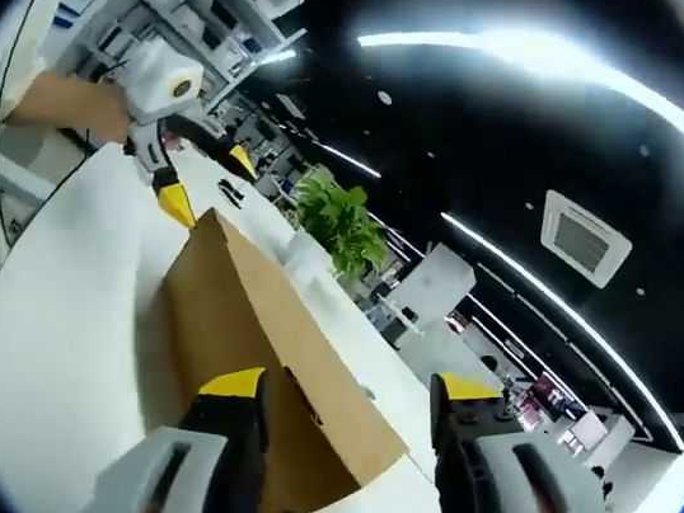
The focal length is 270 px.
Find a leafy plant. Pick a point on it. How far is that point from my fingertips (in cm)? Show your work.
Where the fingertips would meet: pixel (364, 363), depth: about 12.8 cm
Leafy plant: pixel (333, 215), depth: about 74.9 cm
Forward = object depth - fingertip depth = 74.9 - 12.8 = 62.1 cm
Right of the fingertips: about -3.5 cm
Down from the fingertips: about -16.7 cm
Total distance = sqrt(forward^2 + right^2 + down^2) = sqrt(62.1^2 + (-3.5)^2 + (-16.7)^2) = 64.4 cm
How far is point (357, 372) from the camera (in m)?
0.556
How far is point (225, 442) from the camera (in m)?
0.056
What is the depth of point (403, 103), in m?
2.864
